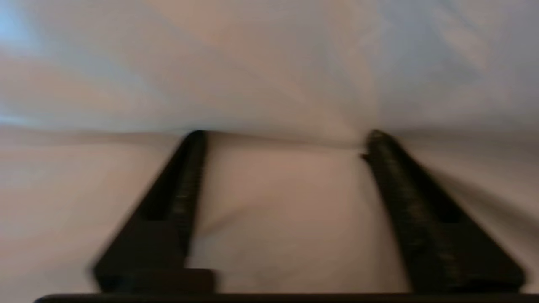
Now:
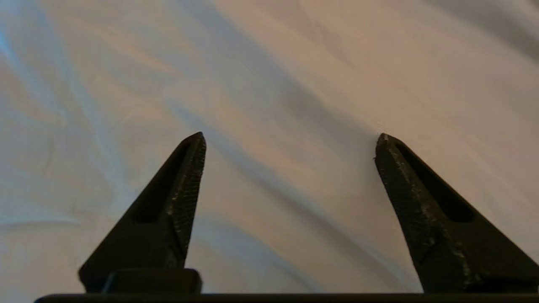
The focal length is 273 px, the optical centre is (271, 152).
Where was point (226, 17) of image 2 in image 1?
out of view
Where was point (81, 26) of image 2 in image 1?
out of view
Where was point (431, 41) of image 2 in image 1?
out of view
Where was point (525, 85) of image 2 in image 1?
out of view
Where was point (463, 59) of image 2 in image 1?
out of view
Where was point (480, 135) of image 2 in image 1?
out of view
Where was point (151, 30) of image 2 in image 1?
out of view
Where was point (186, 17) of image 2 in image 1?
out of view
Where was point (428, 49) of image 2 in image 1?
out of view
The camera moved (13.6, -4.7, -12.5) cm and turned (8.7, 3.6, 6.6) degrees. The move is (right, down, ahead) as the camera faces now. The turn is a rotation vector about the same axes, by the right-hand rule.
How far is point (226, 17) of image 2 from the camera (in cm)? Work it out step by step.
Match in image 1: out of view, so can't triangulate
Depth ≈ 19.2 cm
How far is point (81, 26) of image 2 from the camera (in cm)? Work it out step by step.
Match in image 1: out of view, so can't triangulate
Depth ≈ 18.6 cm
